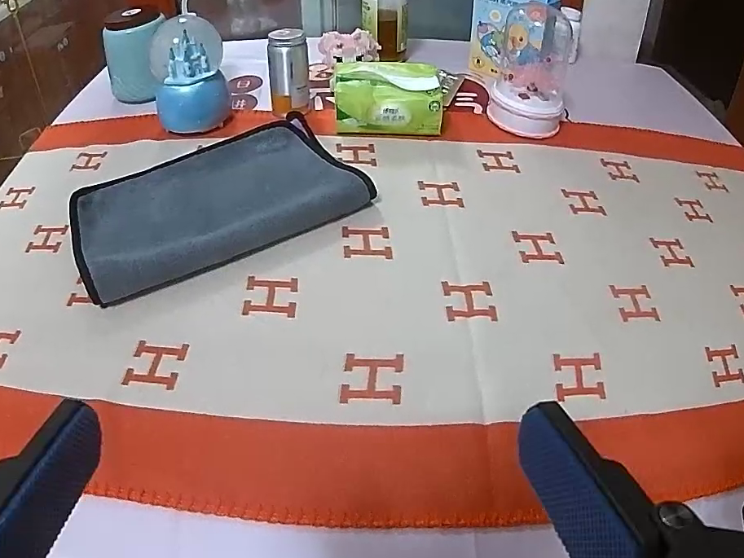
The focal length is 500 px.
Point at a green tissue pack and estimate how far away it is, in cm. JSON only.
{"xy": [389, 96], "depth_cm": 57.3}
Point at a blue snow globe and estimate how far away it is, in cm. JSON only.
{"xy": [189, 78], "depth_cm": 59.6}
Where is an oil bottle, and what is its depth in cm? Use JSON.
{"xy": [385, 5], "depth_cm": 69.5}
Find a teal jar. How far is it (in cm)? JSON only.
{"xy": [132, 54], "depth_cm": 66.3}
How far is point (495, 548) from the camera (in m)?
0.278
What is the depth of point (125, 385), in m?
0.380
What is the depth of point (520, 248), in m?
0.464
